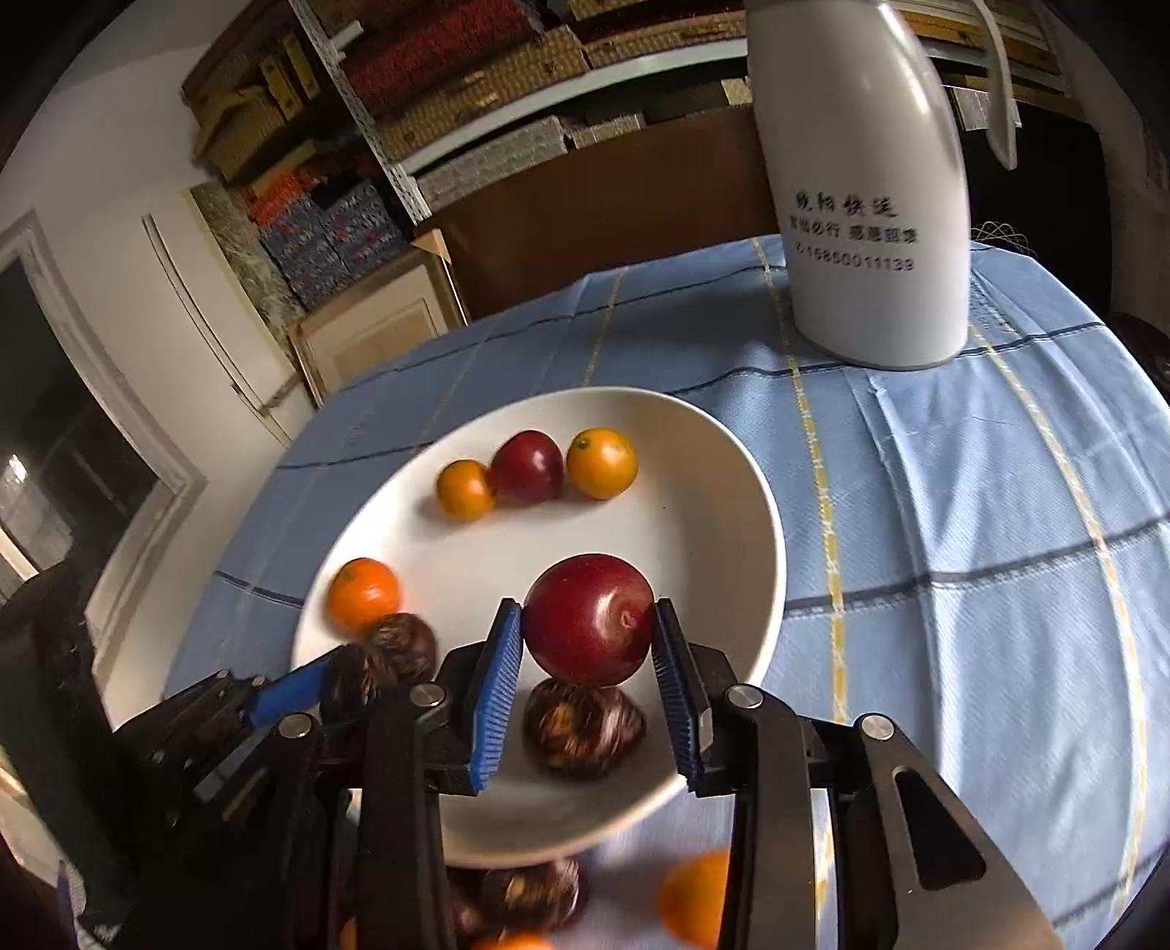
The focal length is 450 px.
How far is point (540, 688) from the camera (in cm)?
15.5
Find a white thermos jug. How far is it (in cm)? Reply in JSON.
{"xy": [891, 232], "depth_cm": 16.9}
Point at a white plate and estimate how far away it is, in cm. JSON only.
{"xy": [696, 522], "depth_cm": 20.2}
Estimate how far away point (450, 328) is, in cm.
106.8
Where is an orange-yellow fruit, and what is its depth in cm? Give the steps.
Pixel: (599, 460)
Edge pixels: (570, 447), (634, 479)
Span in the image = sqrt((634 - 570)^2 + (479 - 447)^2) = 72 px
Physical span ≈ 3.5 cm
Distance = focal length * physical span / span in the image = 450 * 3.5 / 72 = 21.9 cm
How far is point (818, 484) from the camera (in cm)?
20.0
